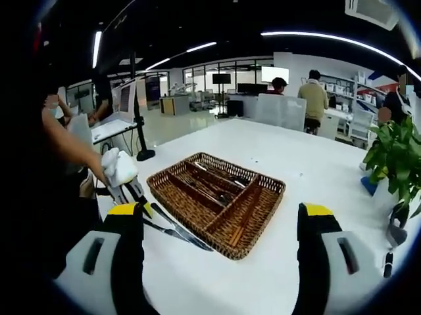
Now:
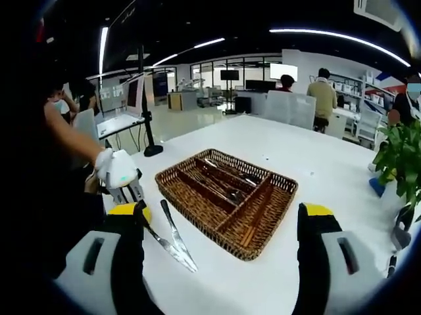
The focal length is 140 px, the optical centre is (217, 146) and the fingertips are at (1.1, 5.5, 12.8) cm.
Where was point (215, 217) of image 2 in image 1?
[205, 218]
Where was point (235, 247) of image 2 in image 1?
[223, 246]
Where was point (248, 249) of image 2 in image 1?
[236, 248]
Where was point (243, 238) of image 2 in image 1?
[232, 238]
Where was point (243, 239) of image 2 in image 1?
[231, 238]
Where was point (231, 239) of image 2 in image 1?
[220, 239]
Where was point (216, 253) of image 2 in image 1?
[206, 253]
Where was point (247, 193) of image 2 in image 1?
[236, 194]
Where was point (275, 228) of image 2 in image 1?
[263, 228]
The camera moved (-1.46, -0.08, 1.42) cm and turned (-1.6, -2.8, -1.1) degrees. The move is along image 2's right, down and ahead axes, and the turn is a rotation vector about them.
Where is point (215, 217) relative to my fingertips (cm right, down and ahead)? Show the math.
Same point in image 1: (205, 218)
Lens distortion: small
Corrected for the turn = (205, 218) rotated by (1.6, 2.8, 1.1) degrees = (211, 213)
Shift in x = 211 - 215 = -4 px, too small to triangulate
Estimated depth ≈ 31.1 cm
Right of the camera ≈ -0.6 cm
Down from the camera ≈ 17.5 cm
Offset = (right, down, depth) - fingertips = (-0.6, 17.5, 31.1) - (1.1, 5.5, 12.8) = (-1.7, 12.0, 18.3) cm
Would the fingertips close on that exact spot? no
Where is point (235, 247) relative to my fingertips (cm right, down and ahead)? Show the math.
Same point in image 1: (223, 246)
Lens distortion: too large to triangulate
Estimated depth ≈ 20.3 cm
Right of the camera ≈ 3.3 cm
Down from the camera ≈ 18.5 cm
Offset = (right, down, depth) - fingertips = (3.3, 18.5, 20.3) - (1.1, 5.5, 12.8) = (2.2, 13.0, 7.5) cm
Would the fingertips close on that exact spot? no
